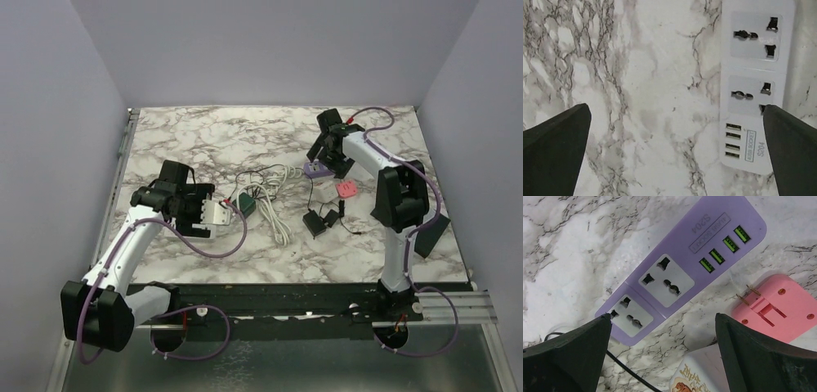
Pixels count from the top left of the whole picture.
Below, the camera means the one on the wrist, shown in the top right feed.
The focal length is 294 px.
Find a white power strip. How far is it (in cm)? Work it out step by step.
Pixel: (755, 79)
Endpoints: (720, 73), (786, 83)
Span in pixels = sqrt((786 - 720)^2 + (83 - 73)^2) = 67 px
Actual span ≈ 4.9 cm
Distance = focal length * actual span / span in pixels = 294 * 4.9 / 67 = 21.5 cm
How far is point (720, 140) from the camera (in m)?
0.257
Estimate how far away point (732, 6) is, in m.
0.198
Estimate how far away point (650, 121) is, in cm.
32.3
